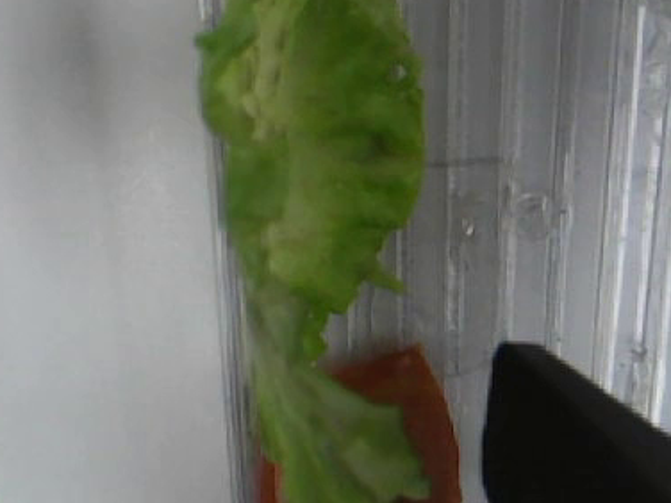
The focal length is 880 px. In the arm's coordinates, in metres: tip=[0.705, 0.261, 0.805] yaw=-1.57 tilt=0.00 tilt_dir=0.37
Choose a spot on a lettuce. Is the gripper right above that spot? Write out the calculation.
Lettuce: pixel (313, 147)
Spot straight below the gripper: (223, 202)
Offset right in the picture ≈ 0.017 m
Offset up in the picture ≈ 0.017 m
Picture right, in the arm's axes = (cos(yaw), sin(yaw)) = (cos(-1.57), sin(-1.57)) = (0.001, -1.000)
Picture up, in the arm's axes = (-sin(yaw), cos(yaw)) = (1.000, 0.001)
Move = offset right · picture right + offset up · picture up = 0.017 · (0.001, -1.000) + 0.017 · (1.000, 0.001) = (0.017, -0.017) m
Target = tip + move = (0.705, 0.261) + (0.017, -0.017) = (0.722, 0.244) m
Length of the move = √(0.017² + (-0.017)²) = 0.024 m
Lined up (within 0.02 m)? 0.024 ≥ 0.02, so no
